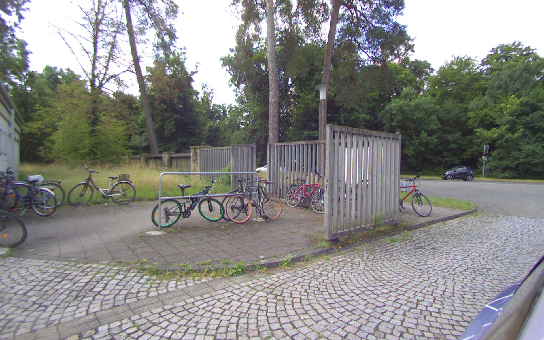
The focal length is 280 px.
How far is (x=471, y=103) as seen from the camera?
4281 centimetres

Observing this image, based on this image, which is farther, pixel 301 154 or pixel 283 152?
pixel 283 152

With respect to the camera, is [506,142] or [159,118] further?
[159,118]

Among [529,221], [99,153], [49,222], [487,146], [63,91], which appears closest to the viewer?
[49,222]

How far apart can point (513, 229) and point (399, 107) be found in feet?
112

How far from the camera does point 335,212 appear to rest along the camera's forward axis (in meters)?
8.44

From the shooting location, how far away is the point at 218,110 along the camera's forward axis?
76.4m

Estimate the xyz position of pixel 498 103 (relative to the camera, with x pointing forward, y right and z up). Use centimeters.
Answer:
(3801, 3109, 824)

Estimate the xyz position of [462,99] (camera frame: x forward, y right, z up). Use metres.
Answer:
(51.74, 35.64, 11.97)

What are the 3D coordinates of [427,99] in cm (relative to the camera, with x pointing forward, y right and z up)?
(3873, 2184, 891)

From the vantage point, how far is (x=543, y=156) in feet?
109

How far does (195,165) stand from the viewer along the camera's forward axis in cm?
1607

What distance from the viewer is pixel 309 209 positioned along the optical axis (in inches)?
343

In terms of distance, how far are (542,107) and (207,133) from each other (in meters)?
44.9

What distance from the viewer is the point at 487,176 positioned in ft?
111

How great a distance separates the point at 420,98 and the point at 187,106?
36.1 m

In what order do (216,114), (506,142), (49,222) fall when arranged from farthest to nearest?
(216,114)
(506,142)
(49,222)

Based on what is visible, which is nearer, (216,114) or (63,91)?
(63,91)

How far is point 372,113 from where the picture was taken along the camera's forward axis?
43824 mm

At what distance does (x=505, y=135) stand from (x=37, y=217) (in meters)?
46.8

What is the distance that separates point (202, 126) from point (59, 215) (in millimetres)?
40213

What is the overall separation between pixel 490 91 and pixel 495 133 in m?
8.19

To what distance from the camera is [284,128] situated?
134 feet
